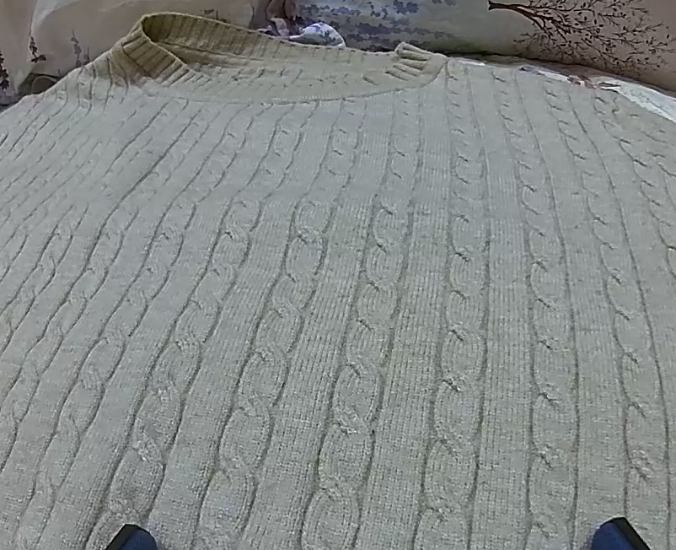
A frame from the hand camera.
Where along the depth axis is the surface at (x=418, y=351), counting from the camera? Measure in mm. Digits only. 138
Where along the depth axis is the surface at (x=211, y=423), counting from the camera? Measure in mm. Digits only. 125
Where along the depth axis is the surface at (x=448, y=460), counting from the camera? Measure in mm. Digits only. 112
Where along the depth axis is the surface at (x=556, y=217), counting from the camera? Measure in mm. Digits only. 183
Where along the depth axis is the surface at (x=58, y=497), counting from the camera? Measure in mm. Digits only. 110
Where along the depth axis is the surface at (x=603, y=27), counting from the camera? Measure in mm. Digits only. 309
